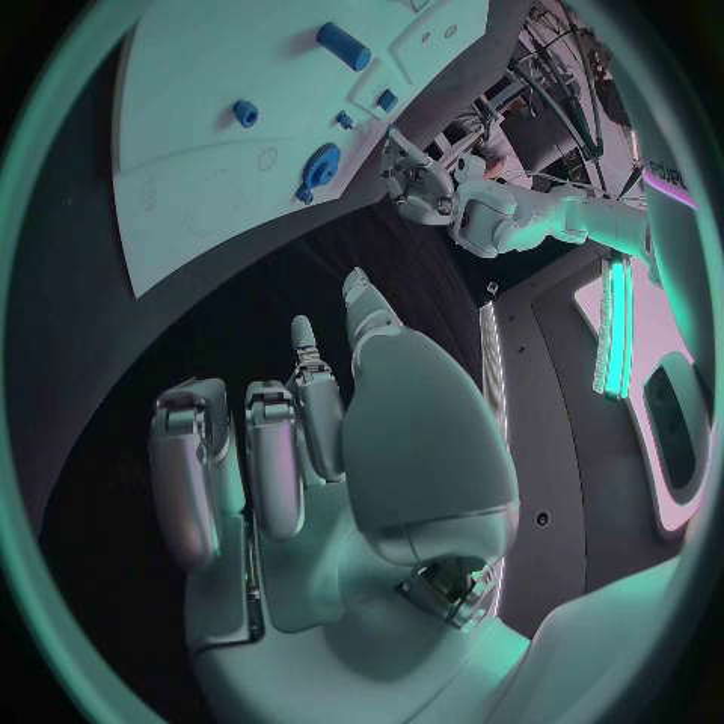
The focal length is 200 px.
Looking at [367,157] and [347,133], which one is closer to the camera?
[347,133]

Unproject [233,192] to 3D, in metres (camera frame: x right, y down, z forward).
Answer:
(-0.119, -0.131, 0.149)

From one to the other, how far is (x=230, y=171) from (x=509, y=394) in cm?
215.7

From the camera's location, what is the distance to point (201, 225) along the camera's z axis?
0.471 feet

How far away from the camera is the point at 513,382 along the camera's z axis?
1.62m

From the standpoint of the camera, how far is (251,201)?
18.2 centimetres

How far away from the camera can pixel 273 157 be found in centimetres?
15.6

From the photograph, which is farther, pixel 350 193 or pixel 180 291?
pixel 350 193

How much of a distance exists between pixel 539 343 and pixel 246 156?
2505 millimetres

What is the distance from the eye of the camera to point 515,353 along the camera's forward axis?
180.0cm

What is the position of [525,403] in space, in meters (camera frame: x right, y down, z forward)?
(1.487, 0.293, 1.410)

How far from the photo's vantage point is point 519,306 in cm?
212.5

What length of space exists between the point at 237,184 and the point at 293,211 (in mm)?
167

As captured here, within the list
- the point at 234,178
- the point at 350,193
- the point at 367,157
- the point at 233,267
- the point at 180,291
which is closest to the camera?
the point at 234,178

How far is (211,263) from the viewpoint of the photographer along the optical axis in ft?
0.70

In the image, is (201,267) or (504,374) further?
(504,374)

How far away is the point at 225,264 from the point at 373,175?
1.335 feet

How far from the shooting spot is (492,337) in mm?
2196

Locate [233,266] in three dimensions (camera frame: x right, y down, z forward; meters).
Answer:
(-0.187, -0.116, 0.262)

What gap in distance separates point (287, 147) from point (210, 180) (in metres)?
0.09

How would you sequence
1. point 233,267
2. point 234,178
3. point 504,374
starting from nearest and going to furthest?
point 234,178, point 233,267, point 504,374

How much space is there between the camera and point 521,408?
1419 mm

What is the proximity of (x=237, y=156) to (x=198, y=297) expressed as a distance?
17.8cm
